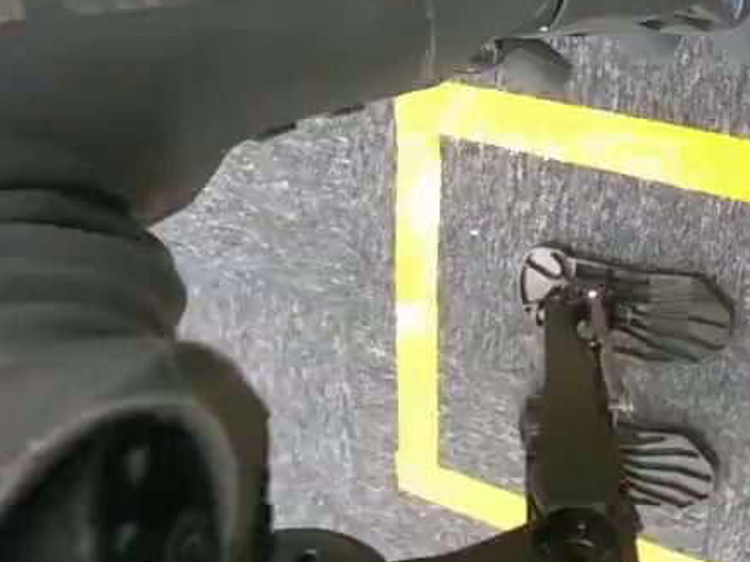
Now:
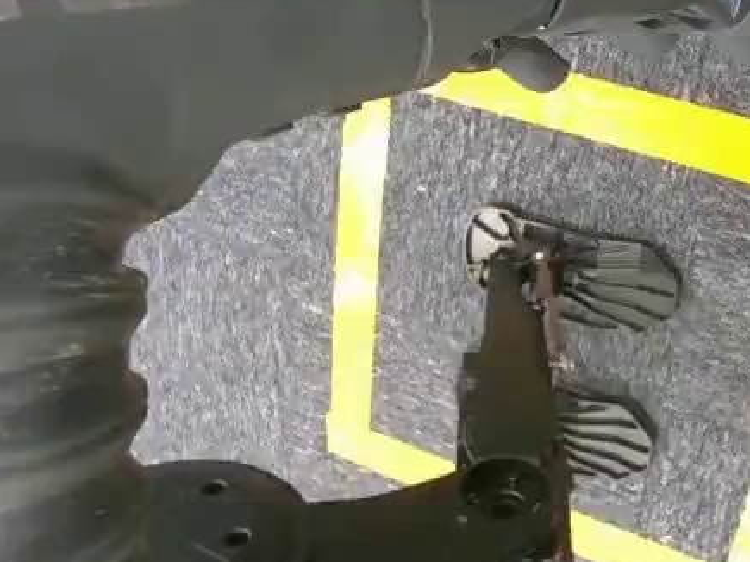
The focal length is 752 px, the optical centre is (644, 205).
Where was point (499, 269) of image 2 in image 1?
[554, 308]
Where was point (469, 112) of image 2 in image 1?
[516, 157]
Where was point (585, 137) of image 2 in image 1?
[629, 174]
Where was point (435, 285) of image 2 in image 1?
[493, 324]
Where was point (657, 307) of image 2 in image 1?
[711, 337]
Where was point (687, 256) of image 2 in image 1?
[737, 286]
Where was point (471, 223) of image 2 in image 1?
[524, 263]
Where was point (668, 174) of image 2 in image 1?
[713, 207]
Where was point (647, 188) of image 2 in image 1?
[693, 222]
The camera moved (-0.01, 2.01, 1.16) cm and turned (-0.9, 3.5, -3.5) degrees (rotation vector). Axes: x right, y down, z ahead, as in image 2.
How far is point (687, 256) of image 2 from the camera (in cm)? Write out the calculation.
Match in image 1: (737, 286)
Lens distortion: small
Without the rotation = (737, 286) rotated by (0.9, -3.5, 3.5) degrees = (686, 278)
Parallax in y = 278 - 256 = 22 px
Pixels from centre = 278 - 205 = 73 px
Depth = (focal length * move down - pixels from centre * move ahead) / parallax = (752 * 2.01 - 73 * 1.16) / 22 = (1511.52 - 84.68) / 22 = 1426.84 / 22 = 64.9 cm
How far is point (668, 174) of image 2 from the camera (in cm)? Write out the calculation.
Match in image 1: (713, 207)
Lens distortion: small
Without the rotation = (713, 207) rotated by (0.9, -3.5, 3.5) degrees = (667, 198)
Parallax in y = 198 - 174 = 24 px
Pixels from centre = 198 - 205 = -7 px
Depth = (focal length * move down - pixels from centre * move ahead) / parallax = (752 * 2.01 - (-7) * 1.16) / 24 = (1511.52 - (-8.12)) / 24 = 1519.64 / 24 = 63.3 cm
